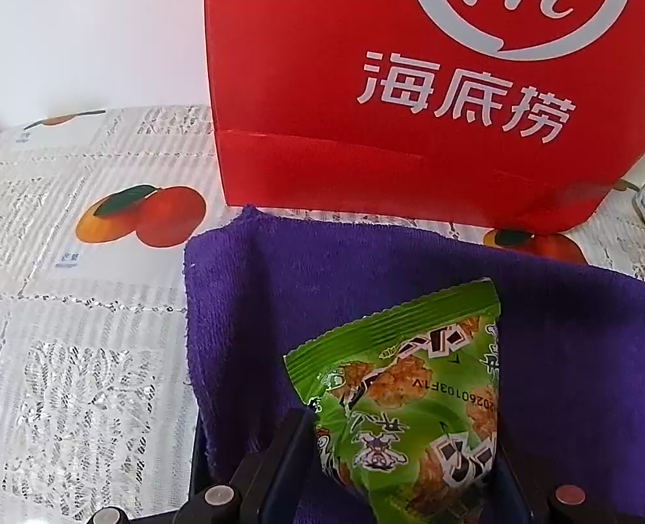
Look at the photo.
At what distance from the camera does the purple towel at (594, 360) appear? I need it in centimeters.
Its depth is about 17 centimeters.
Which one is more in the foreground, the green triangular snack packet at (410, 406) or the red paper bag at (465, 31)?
The green triangular snack packet, by the look of it.
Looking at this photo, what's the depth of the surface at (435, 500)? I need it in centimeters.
I'd estimate 8 centimeters.
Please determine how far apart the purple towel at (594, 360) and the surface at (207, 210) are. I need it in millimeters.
The distance is about 229 millimeters.
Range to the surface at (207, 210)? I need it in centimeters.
That's 22 centimeters.
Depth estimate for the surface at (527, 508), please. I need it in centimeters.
Roughly 6 centimeters from the viewpoint.
